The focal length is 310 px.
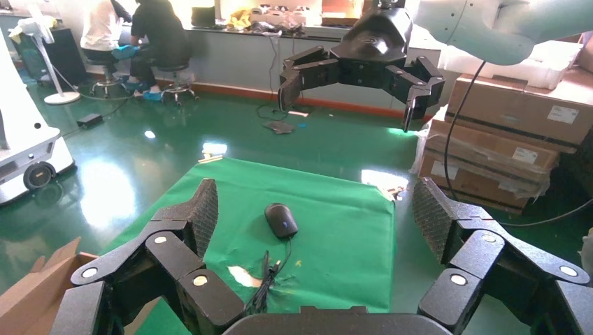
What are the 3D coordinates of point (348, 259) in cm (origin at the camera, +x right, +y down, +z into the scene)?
(10.7, 18.4, 63.2)

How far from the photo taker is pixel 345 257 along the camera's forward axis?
25.07 inches

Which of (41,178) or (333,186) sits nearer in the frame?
(333,186)

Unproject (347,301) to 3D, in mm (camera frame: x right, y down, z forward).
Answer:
(92, 236, 549)

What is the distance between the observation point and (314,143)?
253.4cm

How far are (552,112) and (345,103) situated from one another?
1877mm

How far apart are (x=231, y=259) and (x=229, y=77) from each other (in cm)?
307.6

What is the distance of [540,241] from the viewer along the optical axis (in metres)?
1.583

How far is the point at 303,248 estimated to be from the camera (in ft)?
2.144

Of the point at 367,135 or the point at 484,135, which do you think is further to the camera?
the point at 367,135

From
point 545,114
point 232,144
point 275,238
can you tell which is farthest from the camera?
point 232,144

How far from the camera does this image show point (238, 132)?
262.3 centimetres

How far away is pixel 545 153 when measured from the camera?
1.582m

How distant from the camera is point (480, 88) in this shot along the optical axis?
1.610m

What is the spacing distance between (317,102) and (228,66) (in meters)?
1.055

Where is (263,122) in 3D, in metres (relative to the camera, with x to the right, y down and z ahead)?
(-0.308, -0.453, 2.824)

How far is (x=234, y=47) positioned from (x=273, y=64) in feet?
1.474

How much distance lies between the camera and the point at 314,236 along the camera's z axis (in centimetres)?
68.4

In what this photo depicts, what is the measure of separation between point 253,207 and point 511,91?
1525 millimetres

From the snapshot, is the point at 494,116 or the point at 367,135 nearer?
the point at 494,116

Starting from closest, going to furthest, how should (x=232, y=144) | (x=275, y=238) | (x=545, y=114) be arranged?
(x=275, y=238) < (x=545, y=114) < (x=232, y=144)

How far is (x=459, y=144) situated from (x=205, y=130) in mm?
1962

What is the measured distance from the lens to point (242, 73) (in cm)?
330.8
